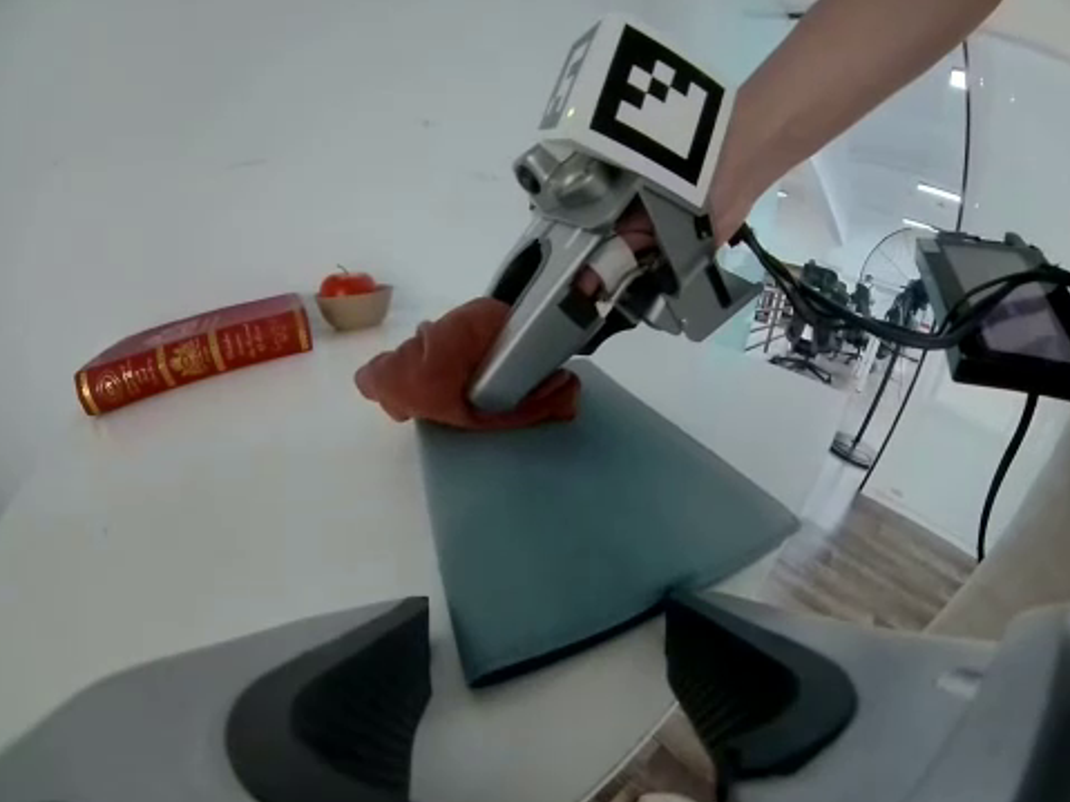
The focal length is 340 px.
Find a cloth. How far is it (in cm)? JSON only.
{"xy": [430, 367], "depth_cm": 16.3}
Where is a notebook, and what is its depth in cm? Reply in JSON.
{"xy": [581, 505], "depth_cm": 13.0}
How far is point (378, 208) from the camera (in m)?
0.438
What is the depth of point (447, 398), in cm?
16.9
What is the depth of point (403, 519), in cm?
15.0
